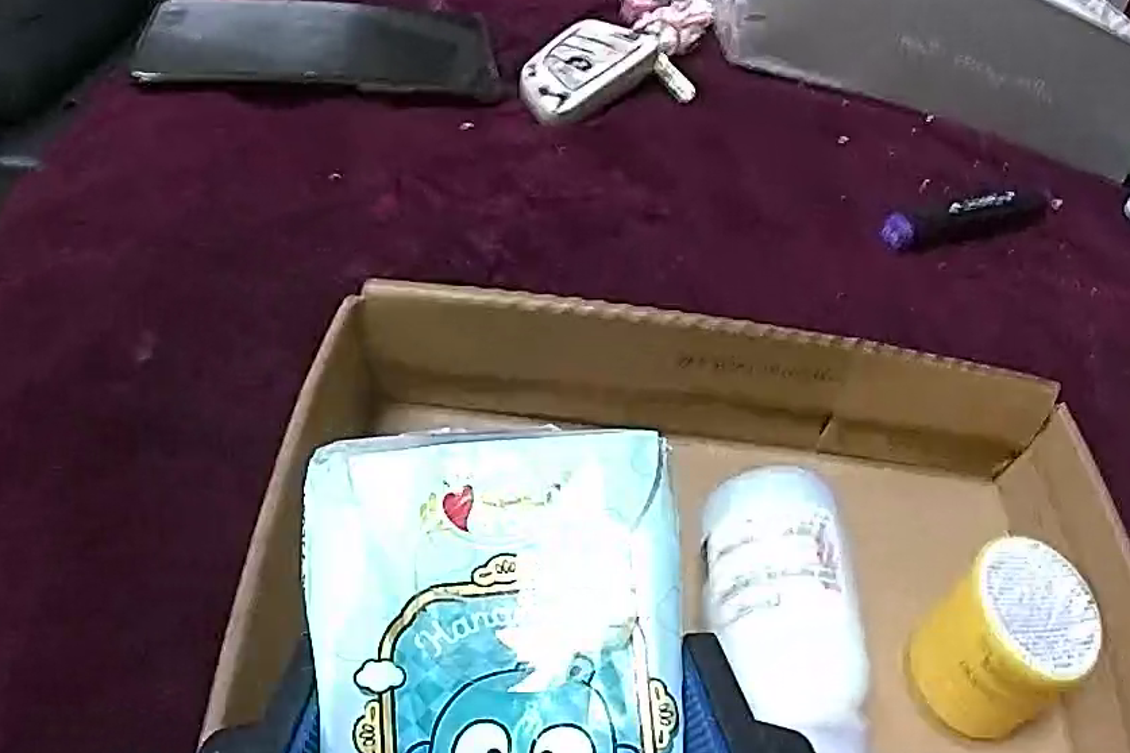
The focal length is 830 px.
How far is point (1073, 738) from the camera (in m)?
0.167
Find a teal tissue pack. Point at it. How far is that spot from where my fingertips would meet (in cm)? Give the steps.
Where the fingertips would meet: at (497, 667), depth: about 13.1 cm
Teal tissue pack: at (501, 684), depth: about 9.5 cm
Ahead = object depth - fingertip depth = 9.5 - 13.1 = -3.6 cm
Right of the fingertips: about 0.1 cm
Down from the fingertips: about -0.7 cm
Straight-line distance = sqrt(ahead^2 + right^2 + down^2) = sqrt((-3.6)^2 + 0.1^2 + (-0.7)^2) = 3.7 cm
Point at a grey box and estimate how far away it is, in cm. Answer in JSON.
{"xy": [929, 37], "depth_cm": 35.2}
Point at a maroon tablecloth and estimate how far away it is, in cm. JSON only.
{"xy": [91, 374], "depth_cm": 20.1}
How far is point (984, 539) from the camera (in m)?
0.208
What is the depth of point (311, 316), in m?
0.229
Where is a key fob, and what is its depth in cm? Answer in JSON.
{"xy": [593, 70], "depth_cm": 32.5}
